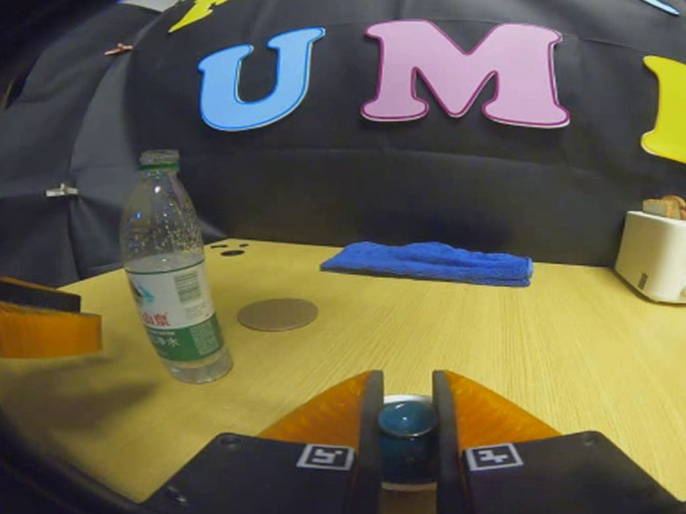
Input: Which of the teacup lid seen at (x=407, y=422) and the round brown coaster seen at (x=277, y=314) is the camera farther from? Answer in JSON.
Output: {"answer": "round brown coaster"}
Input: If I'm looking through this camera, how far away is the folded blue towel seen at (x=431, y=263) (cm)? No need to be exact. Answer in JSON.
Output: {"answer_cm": 56}
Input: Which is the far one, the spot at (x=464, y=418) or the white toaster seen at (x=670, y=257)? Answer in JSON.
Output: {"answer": "white toaster seen at (x=670, y=257)"}
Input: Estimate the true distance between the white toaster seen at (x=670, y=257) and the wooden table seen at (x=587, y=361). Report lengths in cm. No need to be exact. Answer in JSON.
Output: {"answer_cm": 28}
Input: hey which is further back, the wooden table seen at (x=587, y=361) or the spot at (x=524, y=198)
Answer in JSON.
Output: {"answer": "spot at (x=524, y=198)"}
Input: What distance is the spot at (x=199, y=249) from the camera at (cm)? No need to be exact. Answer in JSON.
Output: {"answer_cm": 24}
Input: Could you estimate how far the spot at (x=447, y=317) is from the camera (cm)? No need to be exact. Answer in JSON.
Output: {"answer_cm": 38}
